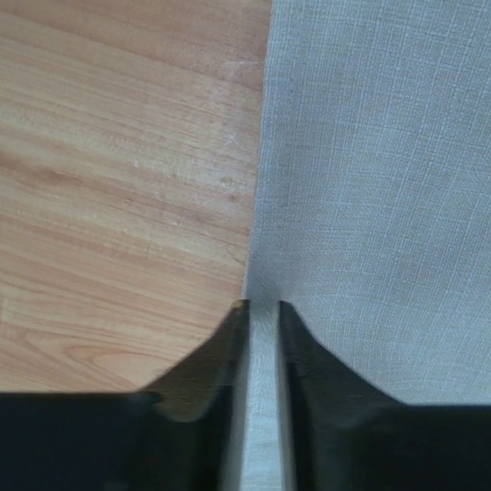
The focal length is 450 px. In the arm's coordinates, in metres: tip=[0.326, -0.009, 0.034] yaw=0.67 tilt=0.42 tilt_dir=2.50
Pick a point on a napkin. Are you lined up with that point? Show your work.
Napkin: at (485, 187)
Where the gripper would land: (272, 279)
Offset right in the picture ≈ 0.067 m
Offset up in the picture ≈ 0.040 m
Picture right, in the arm's axes = (cos(yaw), sin(yaw)) = (cos(0.67), sin(0.67)) = (0.784, 0.621)
Picture up, in the arm's axes = (-sin(yaw), cos(yaw)) = (-0.621, 0.784)
Move = offset right · picture right + offset up · picture up = 0.067 · (0.784, 0.621) + 0.040 · (-0.621, 0.784) = (0.028, 0.073) m
Target = tip + move = (0.326, -0.009) + (0.028, 0.073) = (0.354, 0.064) m
Distance to move = √(0.028² + 0.073²) = 0.078 m
Lined up (within 0.02 m)? 0.078 ≥ 0.02, so no
